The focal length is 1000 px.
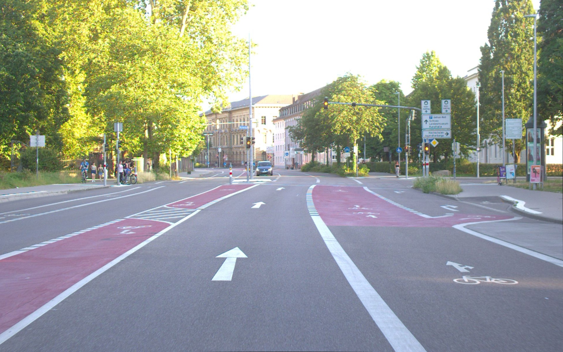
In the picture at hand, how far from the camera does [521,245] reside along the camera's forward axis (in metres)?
18.0

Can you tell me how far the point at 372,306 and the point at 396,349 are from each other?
230cm

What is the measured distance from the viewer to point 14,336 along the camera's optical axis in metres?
8.40

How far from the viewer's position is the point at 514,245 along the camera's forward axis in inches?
713

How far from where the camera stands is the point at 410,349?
316 inches

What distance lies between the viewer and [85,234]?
20.3 metres

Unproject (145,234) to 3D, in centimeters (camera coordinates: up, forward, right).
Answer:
(-121, 1956, -261)

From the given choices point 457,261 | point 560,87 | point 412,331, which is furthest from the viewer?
point 560,87

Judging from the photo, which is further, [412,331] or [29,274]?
[29,274]

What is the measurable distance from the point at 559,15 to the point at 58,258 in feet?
159

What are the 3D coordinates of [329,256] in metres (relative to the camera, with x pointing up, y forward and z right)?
(-1.29, 15.51, 0.77)

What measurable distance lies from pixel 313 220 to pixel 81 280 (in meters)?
13.1

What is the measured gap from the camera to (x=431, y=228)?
22.7 meters

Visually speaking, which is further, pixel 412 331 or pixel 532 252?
pixel 532 252

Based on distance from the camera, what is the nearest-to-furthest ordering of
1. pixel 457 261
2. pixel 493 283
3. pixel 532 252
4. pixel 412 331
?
1. pixel 412 331
2. pixel 493 283
3. pixel 457 261
4. pixel 532 252

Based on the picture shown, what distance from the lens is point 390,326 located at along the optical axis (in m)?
9.14

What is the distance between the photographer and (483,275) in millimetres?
13149

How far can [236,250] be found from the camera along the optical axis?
16382 mm

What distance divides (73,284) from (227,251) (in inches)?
187

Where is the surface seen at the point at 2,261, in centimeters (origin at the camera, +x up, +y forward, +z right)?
(-132, 1502, -414)

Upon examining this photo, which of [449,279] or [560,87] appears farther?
[560,87]

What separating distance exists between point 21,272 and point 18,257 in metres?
2.42

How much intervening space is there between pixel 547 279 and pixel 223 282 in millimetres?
4185
